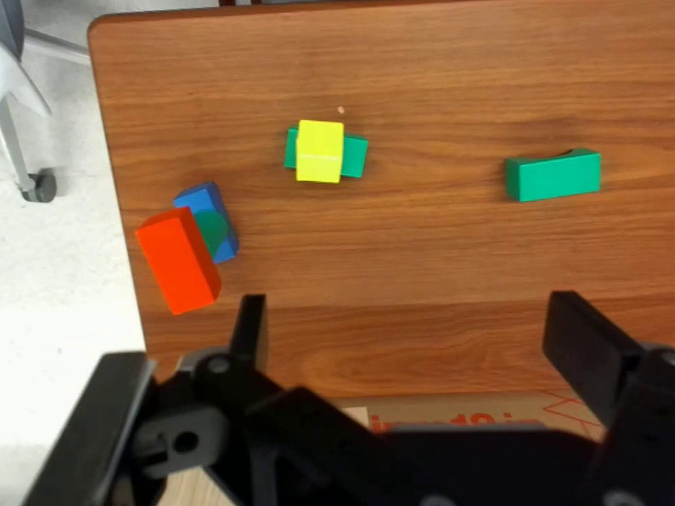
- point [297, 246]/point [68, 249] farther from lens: Point [68, 249]
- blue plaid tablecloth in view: No
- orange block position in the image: [178, 261]
